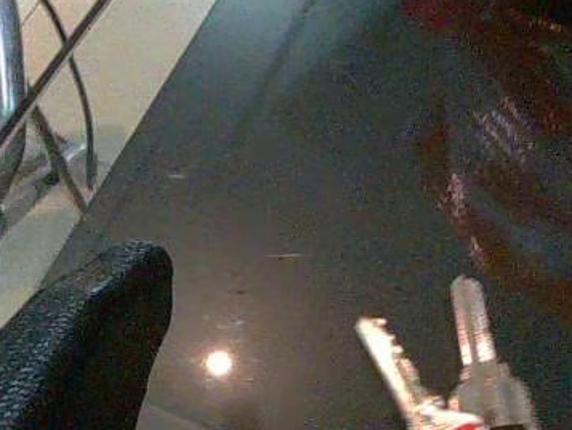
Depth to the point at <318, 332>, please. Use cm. Somewhere near 19.9 centimetres.
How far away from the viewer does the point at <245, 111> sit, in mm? It's about 235 millimetres away.
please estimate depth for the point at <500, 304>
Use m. Looks like 0.194 metres.
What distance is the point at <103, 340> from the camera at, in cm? About 7.9 centimetres from the camera.
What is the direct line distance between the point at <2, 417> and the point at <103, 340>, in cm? Best guess: 1.7 centimetres.
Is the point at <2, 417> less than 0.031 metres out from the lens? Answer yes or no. No.
